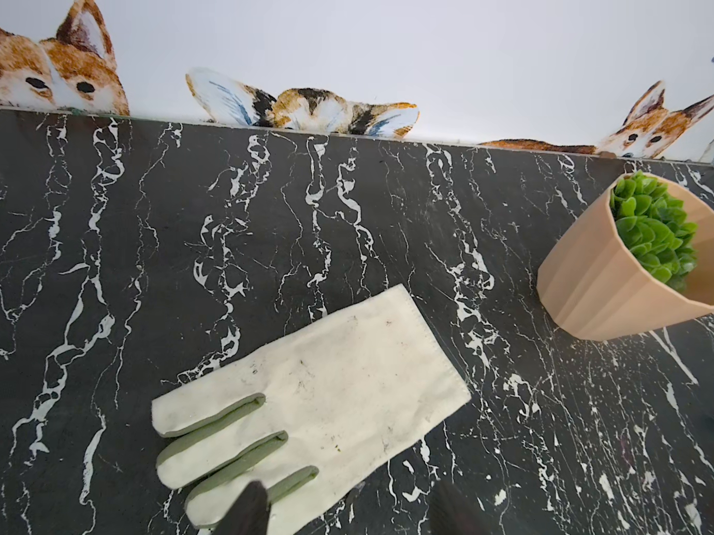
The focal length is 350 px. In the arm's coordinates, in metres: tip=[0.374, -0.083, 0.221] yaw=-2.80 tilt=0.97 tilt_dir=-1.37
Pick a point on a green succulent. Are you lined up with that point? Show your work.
Green succulent: at (654, 233)
Where the gripper would land if lowered straight down: (299, 501)
Offset right in the image ≈ 0.283 m
Offset up in the image ≈ 0.189 m
Image right, in the arm's axes = (cos(yaw), sin(yaw)) = (cos(-2.80), sin(-2.80)) = (-0.942, -0.335)
Image up, in the arm's axes = (-sin(yaw), cos(yaw)) = (0.335, -0.942)
Move = offset right × image right + offset up × image up = 0.283 × (-0.942, -0.335) + 0.189 × (0.335, -0.942) = (-0.203, -0.273) m
Goal = tip + move = (0.374, -0.083) + (-0.203, -0.273) = (0.171, -0.356) m
Length of the move = √((-0.203)² + (-0.273)²) = 0.340 m
Lined up (within 0.02 m)? 0.340 ≥ 0.02, so no
